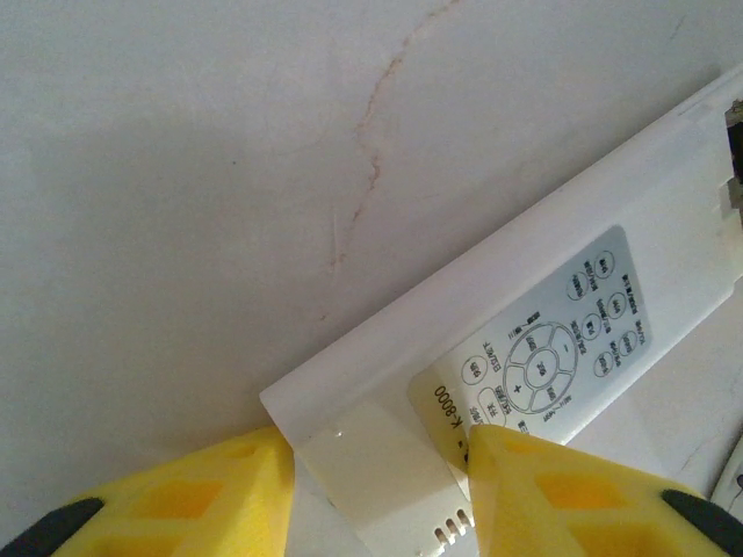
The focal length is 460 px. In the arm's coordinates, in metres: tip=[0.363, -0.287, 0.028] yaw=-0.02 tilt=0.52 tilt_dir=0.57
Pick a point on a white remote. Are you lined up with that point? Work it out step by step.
White remote: pixel (523, 261)
Going straight down, the gripper lands at: (379, 447)
Gap right in the image ≈ 0.029 m
Gap up in the image ≈ 0.038 m
Image right, in the arm's axes = (cos(yaw), sin(yaw)) = (cos(-0.02), sin(-0.02)) = (1.000, -0.020)
Image up, in the arm's axes = (-sin(yaw), cos(yaw)) = (0.020, 1.000)
Move = gap right × image right + gap up × image up = 0.029 × (1.000, -0.020) + 0.038 × (0.020, 1.000) = (0.030, 0.037) m
New position = tip + move = (0.363, -0.287) + (0.030, 0.037) = (0.393, -0.250) m
Length of the move = √(0.030² + 0.037²) = 0.048 m
Lined up (within 0.02 m)? 0.048 ≥ 0.02, so no
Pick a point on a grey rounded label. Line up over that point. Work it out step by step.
Grey rounded label: pixel (557, 342)
Going straight down, the gripper lands at: (379, 447)
Gap right in the image ≈ 0.038 m
Gap up in the image ≈ 0.020 m
Image right, in the arm's axes = (cos(yaw), sin(yaw)) = (cos(-0.02), sin(-0.02)) = (1.000, -0.020)
Image up, in the arm's axes = (-sin(yaw), cos(yaw)) = (0.020, 1.000)
Move = gap right × image right + gap up × image up = 0.038 × (1.000, -0.020) + 0.020 × (0.020, 1.000) = (0.038, 0.019) m
New position = tip + move = (0.363, -0.287) + (0.038, 0.019) = (0.401, -0.268) m
Length of the move = √(0.038² + 0.019²) = 0.042 m
Lined up before moving (within 0.02 m)? 0.042 ≥ 0.02, so no
